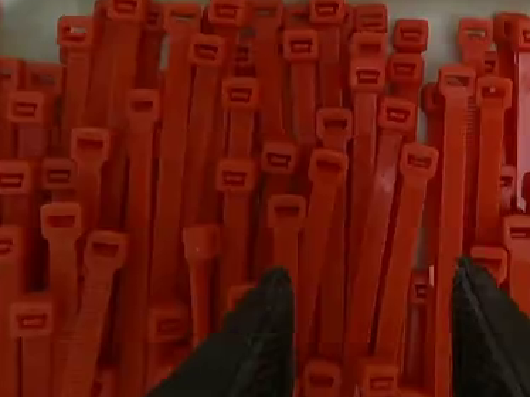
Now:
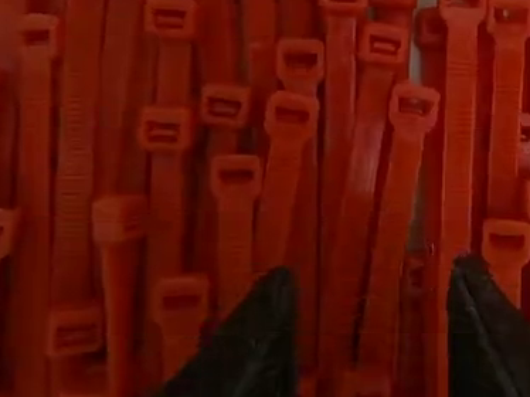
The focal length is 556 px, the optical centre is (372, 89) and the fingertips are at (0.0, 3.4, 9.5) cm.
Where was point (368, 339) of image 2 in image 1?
[382, 335]
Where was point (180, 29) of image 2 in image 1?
[247, 102]
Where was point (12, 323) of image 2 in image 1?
[121, 317]
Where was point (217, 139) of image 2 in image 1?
[272, 183]
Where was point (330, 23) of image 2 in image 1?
[357, 98]
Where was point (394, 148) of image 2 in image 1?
[404, 192]
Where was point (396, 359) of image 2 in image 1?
[403, 351]
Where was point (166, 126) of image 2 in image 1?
[236, 174]
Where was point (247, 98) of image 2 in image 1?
[295, 153]
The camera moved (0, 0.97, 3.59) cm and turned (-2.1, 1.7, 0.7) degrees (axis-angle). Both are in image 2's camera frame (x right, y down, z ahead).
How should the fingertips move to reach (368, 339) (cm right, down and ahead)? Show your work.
Same point in image 1: (382, 335)
Lens distortion: small
With the camera's turn undone = (382, 335) rotated by (2.1, -1.7, -0.7) degrees = (368, 311)
Shift in y = 311 - 339 = -28 px
Pixels from centre = 311 - 89 = 222 px
Depth = (focal length · move down - pixels from centre · move ahead) / shift = (556 · 0.97 - 222 · 3.59) / (-28) = (539.32 - 796.98) / (-28) = -257.66 / (-28) = 9.2 cm
Right of the camera = (x - centre x) · depth / focal length = (368 - 372) · 9.2 / 556 = -0.1 cm
Down from the camera = (y - centre y) · depth / focal length = (339 - 89) · 9.2 / 556 = 4.1 cm
Offset = (right, down, depth) - fingertips = (-0.1, 4.1, 9.2) - (0.0, 3.4, 9.5) = (-0.1, 0.7, -0.3) cm
If I closed now, would that point be between the fingertips? yes
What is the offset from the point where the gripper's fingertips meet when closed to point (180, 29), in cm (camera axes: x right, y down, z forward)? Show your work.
Same point in image 1: (247, 102)
Lens distortion: small
With the camera's turn undone = (247, 102) rotated by (2.1, -1.7, -0.7) degrees = (230, 83)
Shift in y = 83 - 29 = 54 px
Pixels from centre = 83 - 89 = -6 px
Depth = (focal length · move down - pixels from centre · move ahead) / shift = (556 · 0.97 - (-6) · 3.59) / 54 = (539.32 - (-21.54)) / 54 = 560.86 / 54 = 10.4 cm
Right of the camera = (x - centre x) · depth / focal length = (180 - 372) · 10.4 / 556 = -3.6 cm
Down from the camera = (y - centre y) · depth / focal length = (29 - 89) · 10.4 / 556 = -1.1 cm
Offset = (right, down, depth) - fingertips = (-3.6, -1.1, 10.4) - (0.0, 3.4, 9.5) = (-3.6, -4.5, 0.9) cm
If I closed now, would that point be between the fingertips? no
